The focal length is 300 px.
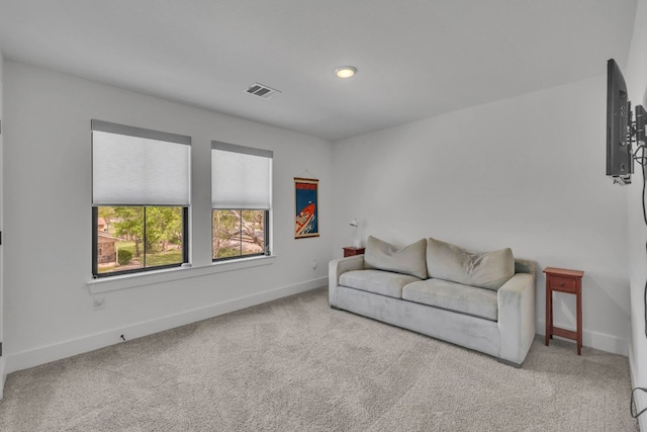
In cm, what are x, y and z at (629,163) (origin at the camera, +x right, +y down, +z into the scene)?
(149, -26, 147)

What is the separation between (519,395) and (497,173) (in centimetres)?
230

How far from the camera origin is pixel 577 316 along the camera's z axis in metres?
2.69

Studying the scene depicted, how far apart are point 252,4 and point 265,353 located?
270 cm

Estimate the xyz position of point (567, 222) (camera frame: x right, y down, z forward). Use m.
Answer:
(2.43, 0.06, 3.00)

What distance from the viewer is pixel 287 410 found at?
1983mm

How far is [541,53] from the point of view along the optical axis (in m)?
2.42

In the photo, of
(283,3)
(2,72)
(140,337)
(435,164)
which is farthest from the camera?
(435,164)

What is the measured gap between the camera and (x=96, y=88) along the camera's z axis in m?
2.88

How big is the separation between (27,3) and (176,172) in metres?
1.79

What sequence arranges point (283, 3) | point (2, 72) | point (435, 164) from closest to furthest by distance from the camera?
1. point (283, 3)
2. point (2, 72)
3. point (435, 164)

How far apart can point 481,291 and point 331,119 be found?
2.77 meters

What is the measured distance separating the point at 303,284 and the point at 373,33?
11.9 ft

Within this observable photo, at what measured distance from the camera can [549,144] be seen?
311cm

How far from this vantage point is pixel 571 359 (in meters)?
2.60

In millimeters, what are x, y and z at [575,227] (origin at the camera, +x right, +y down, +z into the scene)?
(2474, 109, 2959)

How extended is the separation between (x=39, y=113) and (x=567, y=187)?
493 centimetres

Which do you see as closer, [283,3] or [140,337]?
[283,3]

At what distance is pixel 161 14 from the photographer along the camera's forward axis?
6.30 ft

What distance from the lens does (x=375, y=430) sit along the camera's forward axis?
5.90 ft

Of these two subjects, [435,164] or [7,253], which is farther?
[435,164]

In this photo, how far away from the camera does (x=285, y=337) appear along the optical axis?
310 centimetres

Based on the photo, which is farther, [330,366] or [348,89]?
[348,89]
